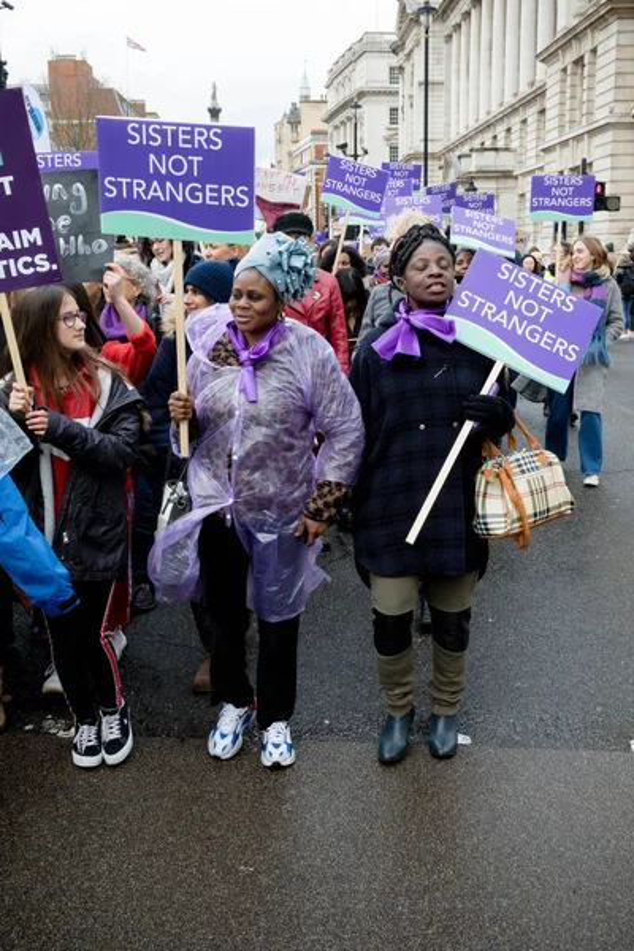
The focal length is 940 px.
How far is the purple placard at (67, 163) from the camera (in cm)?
582.0
